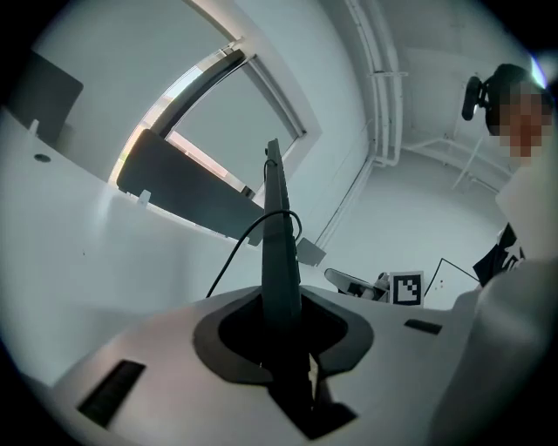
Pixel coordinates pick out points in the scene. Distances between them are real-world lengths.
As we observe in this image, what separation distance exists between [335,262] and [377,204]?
1.075 m

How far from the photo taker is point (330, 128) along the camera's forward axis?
90.8cm

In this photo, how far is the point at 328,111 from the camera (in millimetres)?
809

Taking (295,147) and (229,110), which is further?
(295,147)

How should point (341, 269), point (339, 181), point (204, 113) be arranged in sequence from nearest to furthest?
point (204, 113), point (339, 181), point (341, 269)

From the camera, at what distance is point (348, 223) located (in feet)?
5.968

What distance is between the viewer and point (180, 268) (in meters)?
0.278

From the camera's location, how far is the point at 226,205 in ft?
1.930

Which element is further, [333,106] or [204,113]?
[333,106]

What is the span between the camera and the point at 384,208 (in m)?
1.618

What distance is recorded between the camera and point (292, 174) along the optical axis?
2.876ft

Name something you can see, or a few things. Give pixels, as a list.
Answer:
- keyboard (280,234)

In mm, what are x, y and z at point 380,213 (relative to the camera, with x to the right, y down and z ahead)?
(1468, -132, 1626)

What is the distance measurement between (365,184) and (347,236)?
3.006 feet

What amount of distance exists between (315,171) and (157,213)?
41.75 inches

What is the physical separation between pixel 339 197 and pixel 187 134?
163.6cm

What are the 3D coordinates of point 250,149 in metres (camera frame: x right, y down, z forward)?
(-0.190, -0.492, 0.797)

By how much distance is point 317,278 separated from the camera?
1.149 metres
